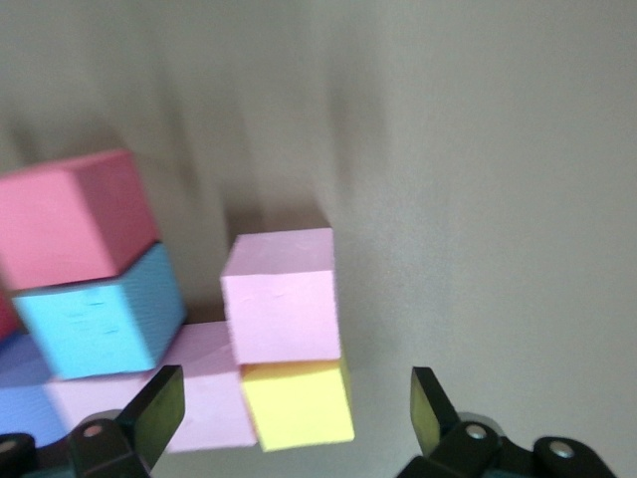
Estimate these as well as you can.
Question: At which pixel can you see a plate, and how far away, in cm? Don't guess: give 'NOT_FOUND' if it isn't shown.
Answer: NOT_FOUND

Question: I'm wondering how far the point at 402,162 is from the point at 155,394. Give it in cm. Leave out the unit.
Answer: 18.3

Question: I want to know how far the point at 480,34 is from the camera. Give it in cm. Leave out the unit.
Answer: 21.0

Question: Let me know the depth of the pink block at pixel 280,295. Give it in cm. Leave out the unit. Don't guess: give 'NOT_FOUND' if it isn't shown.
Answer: 19.9

